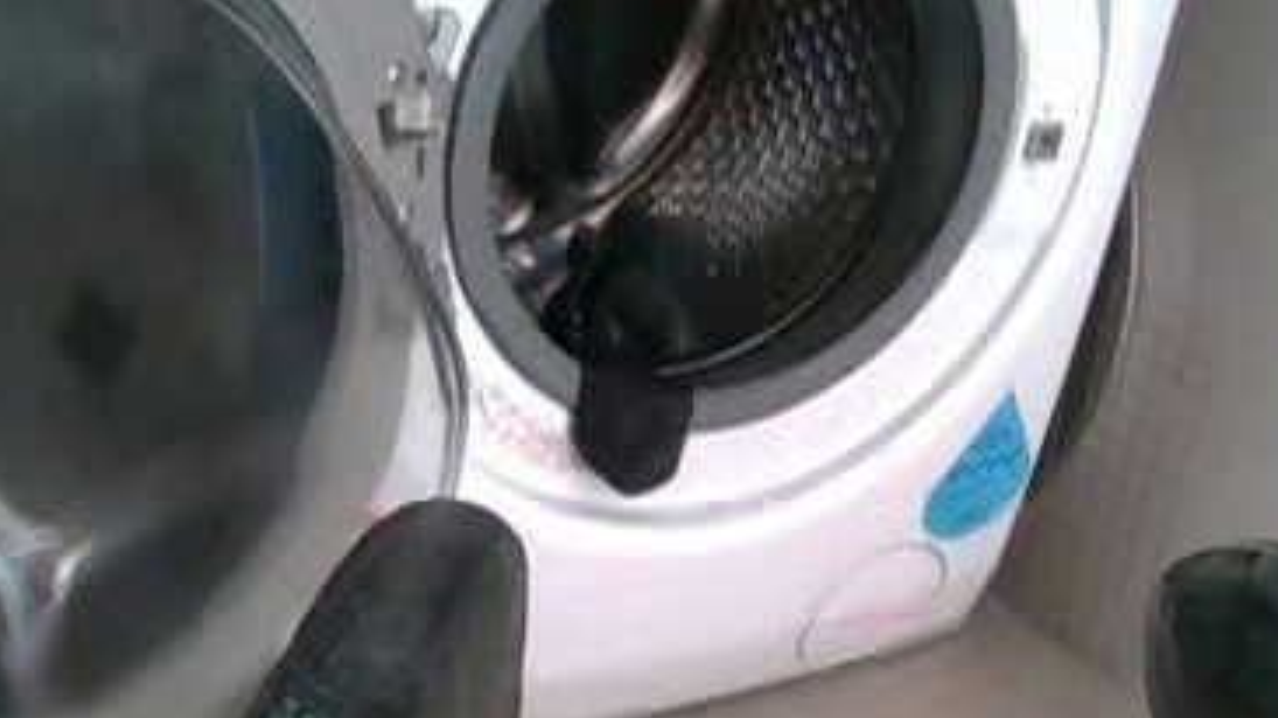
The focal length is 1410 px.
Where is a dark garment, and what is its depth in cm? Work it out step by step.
Position in the image: (624, 387)
Endpoints: (616, 488), (628, 215)
Size in the image = √((628 − 616)² + (488 − 215)²) = 273 px
Actual size ≈ 17.1 cm
Depth = focal length × actual size ÷ size in the image = 1410 × 17.1 ÷ 273 = 88.3 cm
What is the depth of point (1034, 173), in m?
0.86
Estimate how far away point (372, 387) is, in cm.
56.6
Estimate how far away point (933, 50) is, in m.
0.81
